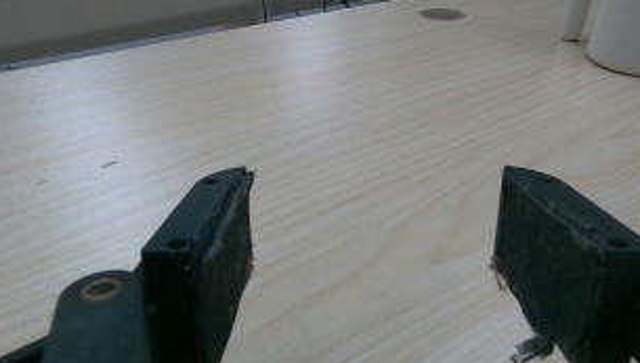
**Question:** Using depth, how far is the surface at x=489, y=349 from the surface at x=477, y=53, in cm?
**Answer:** 29.2

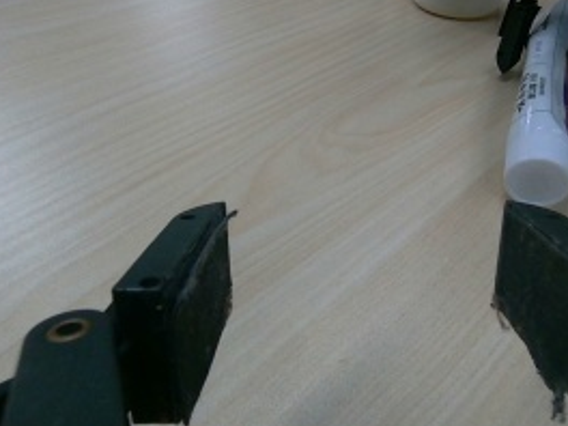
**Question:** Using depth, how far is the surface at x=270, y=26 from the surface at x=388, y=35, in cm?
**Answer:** 8.3

